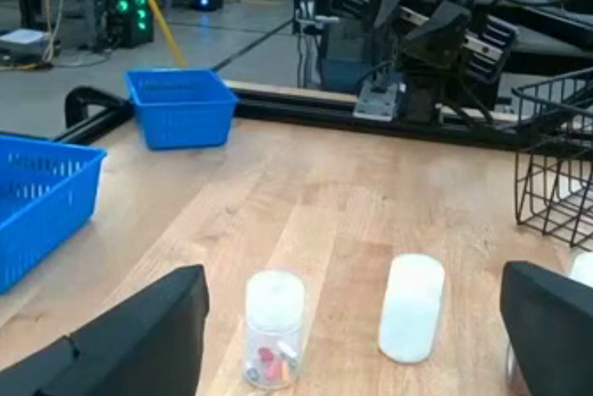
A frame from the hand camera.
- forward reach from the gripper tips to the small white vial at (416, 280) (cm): 19.3
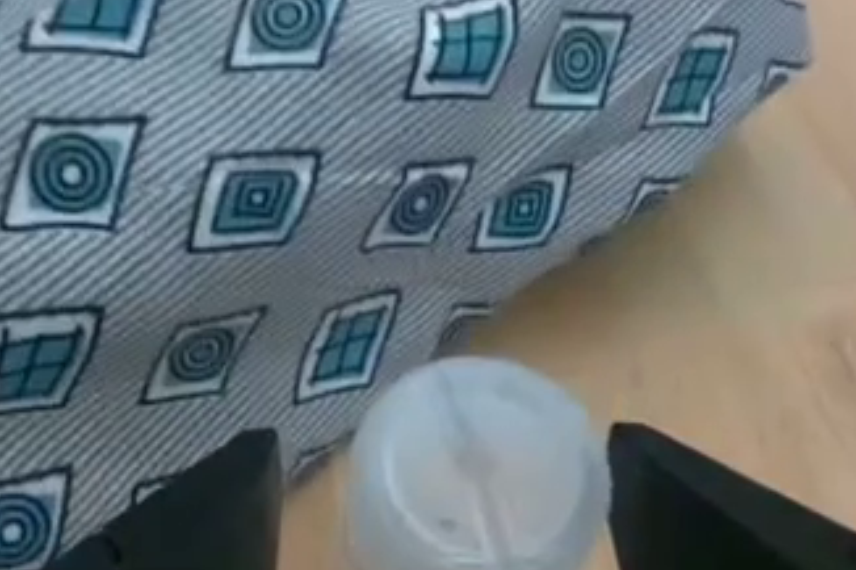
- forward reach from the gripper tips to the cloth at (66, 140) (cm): 3.2
